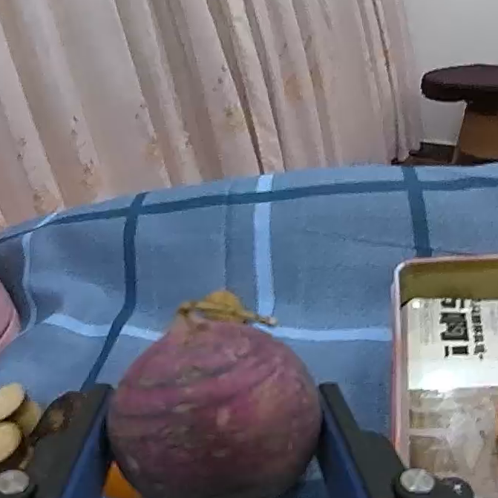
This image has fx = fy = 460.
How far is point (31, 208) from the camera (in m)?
1.03
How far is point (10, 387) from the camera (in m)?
0.25
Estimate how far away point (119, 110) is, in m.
1.15
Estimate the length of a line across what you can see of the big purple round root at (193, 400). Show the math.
Physical size ≈ 4.5 cm
Edge pixels: (126, 372), (314, 452)
Size in the image = √((314 - 126)² + (452 - 372)²) = 204 px
